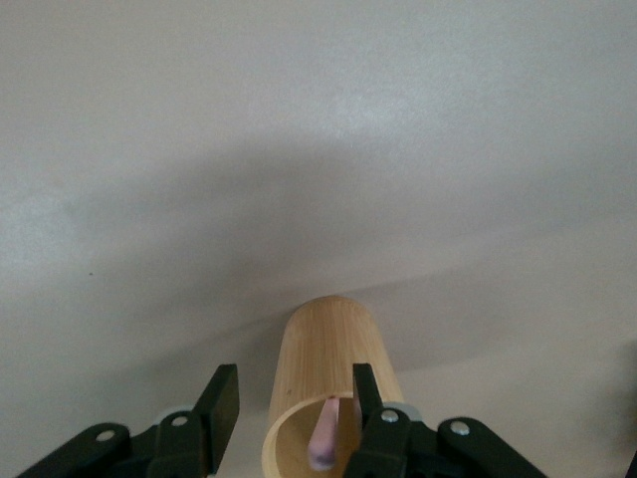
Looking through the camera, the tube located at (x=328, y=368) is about 21.3 cm away.
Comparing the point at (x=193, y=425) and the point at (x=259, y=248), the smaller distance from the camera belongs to the point at (x=193, y=425).
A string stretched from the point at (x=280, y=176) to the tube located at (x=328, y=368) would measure 14.4 cm.
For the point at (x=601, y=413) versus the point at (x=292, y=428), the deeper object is the point at (x=601, y=413).
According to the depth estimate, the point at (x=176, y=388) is 33.0 cm from the camera.
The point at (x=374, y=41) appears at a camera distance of 26.4 cm.
